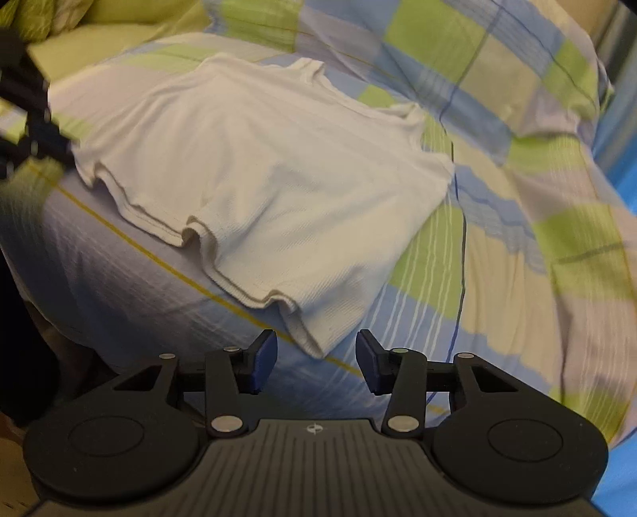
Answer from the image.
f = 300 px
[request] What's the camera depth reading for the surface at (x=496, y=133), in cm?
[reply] 48.5 cm
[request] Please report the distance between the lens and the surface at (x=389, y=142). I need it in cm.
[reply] 33.1 cm
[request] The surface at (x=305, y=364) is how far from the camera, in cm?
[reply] 16.7 cm
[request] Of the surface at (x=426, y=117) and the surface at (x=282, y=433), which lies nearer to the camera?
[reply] the surface at (x=282, y=433)
